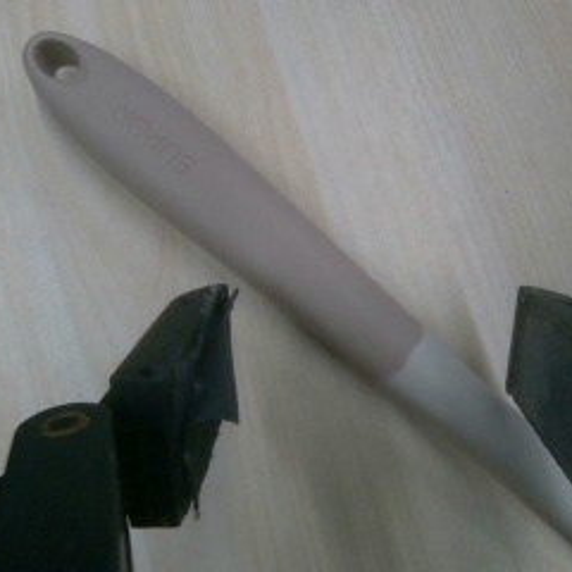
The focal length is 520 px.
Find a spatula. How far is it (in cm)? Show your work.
Location: (260, 225)
Edge pixels: (318, 341), (370, 276)
Size in the image = √((370 − 318)² + (341 − 276)²) = 83 px
True size ≈ 1.9 cm
Distance = focal length × true size ÷ size in the image = 520 × 1.9 ÷ 83 = 11.9 cm
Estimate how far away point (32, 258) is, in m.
0.13
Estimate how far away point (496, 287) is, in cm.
12.3
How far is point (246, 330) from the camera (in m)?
0.12
